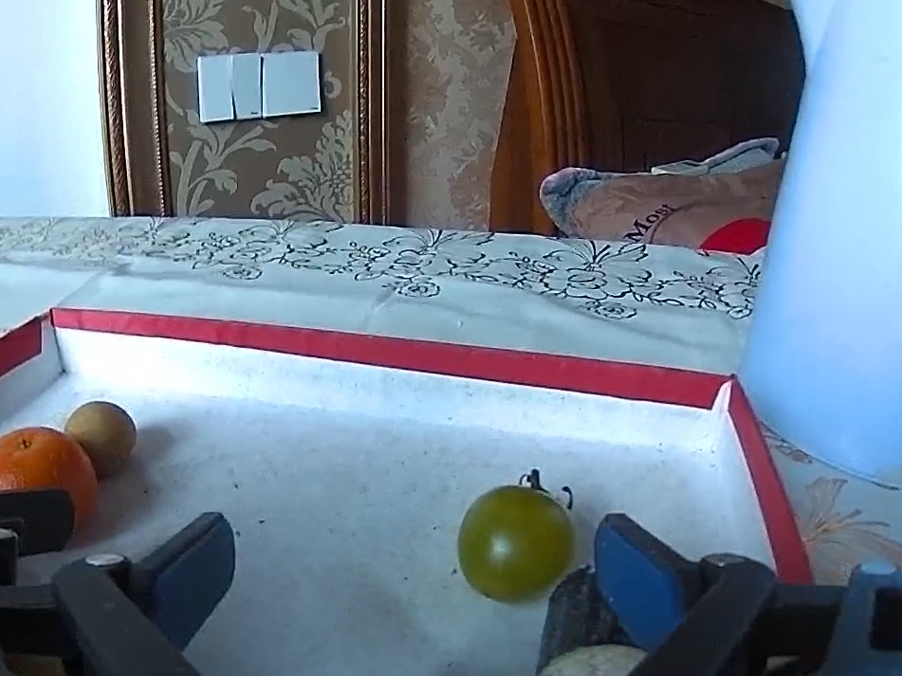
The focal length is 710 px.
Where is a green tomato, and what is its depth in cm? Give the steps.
Pixel: (517, 541)
Edge pixels: (459, 570), (571, 518)
Size in pixels = √((571 − 459)² + (570 − 518)²) = 123 px
Physical size ≈ 3.5 cm
Depth = focal length × physical size / size in pixels = 710 × 3.5 / 123 = 20.2 cm
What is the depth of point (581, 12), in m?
1.084
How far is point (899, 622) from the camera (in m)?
0.069
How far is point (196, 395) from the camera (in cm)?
30.6
